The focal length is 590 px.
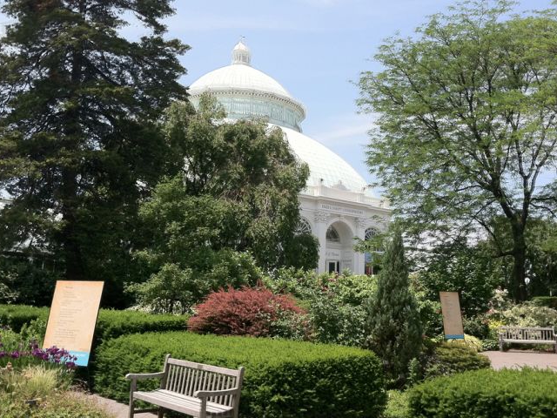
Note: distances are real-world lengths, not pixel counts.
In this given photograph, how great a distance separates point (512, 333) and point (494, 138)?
7.71 meters

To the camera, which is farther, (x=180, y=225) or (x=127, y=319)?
(x=180, y=225)

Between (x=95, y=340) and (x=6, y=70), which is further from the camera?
(x=6, y=70)

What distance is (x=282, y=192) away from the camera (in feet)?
88.9

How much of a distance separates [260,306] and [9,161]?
11948mm

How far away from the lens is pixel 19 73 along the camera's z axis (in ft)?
71.1

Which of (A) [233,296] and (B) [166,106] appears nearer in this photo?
(A) [233,296]

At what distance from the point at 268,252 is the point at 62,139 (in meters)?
10.5

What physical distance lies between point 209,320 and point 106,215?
9987 millimetres

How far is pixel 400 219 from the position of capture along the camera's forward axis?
24.4 metres

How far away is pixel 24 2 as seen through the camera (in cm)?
2196

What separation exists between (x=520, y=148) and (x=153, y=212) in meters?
14.8

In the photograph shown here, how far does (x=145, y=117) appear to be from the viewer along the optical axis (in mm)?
22384

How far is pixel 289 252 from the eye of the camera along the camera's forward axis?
28.3 m

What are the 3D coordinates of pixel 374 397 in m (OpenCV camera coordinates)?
(1.37, 2.68, 8.41)

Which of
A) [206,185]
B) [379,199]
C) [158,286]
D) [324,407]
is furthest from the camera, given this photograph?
[379,199]

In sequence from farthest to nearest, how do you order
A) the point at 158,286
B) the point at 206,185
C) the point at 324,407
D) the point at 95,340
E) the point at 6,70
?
the point at 206,185, the point at 6,70, the point at 158,286, the point at 95,340, the point at 324,407

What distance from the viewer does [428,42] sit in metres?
24.7

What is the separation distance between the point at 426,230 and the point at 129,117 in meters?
12.8

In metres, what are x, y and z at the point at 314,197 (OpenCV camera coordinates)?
(2.95, -0.96, 48.39)

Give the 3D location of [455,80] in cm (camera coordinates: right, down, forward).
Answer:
(713, -517, 2383)

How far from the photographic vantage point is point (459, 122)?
23.1 metres

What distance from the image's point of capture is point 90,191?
21.7 meters
